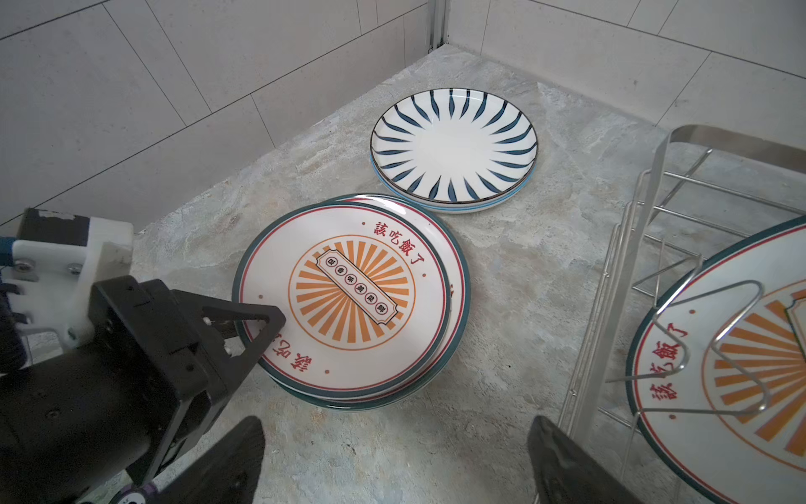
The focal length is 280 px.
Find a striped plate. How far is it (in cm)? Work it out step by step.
Position in the image: (454, 140)
Edges: (370, 150), (537, 150)
Size in the image = 537 - 370 = 167 px
Physical size: about 20.2 cm
Distance from the camera = focal length * physical size / size in the image = 280 * 20.2 / 167 = 33.9 cm
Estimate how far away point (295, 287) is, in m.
0.260
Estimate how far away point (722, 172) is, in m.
0.333
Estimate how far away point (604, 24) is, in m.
0.387
